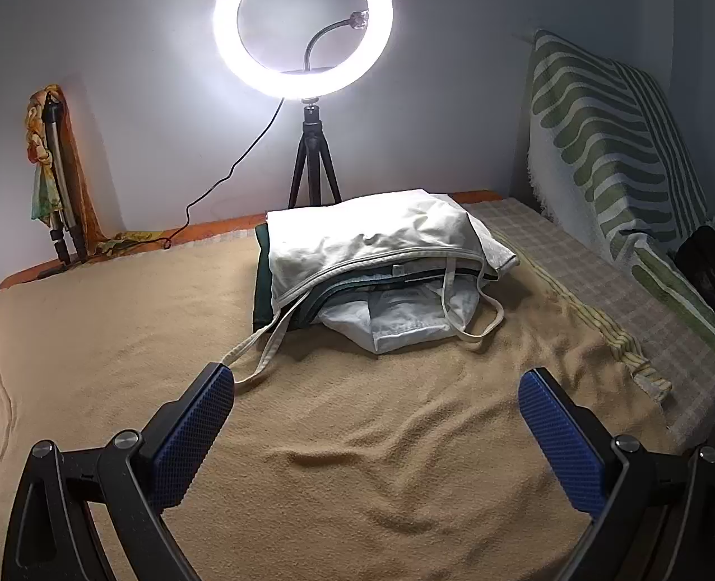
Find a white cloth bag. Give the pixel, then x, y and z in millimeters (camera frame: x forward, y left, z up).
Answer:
[372, 247], at (392, -17, 49)

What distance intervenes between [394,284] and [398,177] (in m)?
0.398

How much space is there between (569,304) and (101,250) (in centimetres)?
80.1

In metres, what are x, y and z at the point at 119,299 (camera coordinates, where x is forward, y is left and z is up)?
(0.454, 0.376, -0.020)

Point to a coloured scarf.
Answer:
[44, 194]

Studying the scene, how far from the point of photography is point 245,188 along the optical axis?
616 mm

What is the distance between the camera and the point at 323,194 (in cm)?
66.4

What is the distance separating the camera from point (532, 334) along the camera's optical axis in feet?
1.192

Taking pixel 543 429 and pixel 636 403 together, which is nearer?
pixel 543 429

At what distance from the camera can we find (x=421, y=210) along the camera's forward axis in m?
0.444

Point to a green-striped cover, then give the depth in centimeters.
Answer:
[625,152], 59.2 centimeters

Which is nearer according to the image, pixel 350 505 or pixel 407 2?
pixel 350 505

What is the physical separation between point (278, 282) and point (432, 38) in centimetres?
54.7

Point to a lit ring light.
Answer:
[303,14]

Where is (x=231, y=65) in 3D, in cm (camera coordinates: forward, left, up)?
(43.4, 20.3, 34.9)

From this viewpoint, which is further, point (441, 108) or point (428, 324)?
point (441, 108)

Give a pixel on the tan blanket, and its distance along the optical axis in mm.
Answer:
(316, 449), 267 mm

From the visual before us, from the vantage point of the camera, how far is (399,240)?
0.394m

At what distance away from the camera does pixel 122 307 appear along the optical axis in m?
0.441

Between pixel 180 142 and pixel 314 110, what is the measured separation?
250 millimetres

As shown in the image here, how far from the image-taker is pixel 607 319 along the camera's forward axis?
1.209ft

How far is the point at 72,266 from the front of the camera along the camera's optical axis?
50.5cm
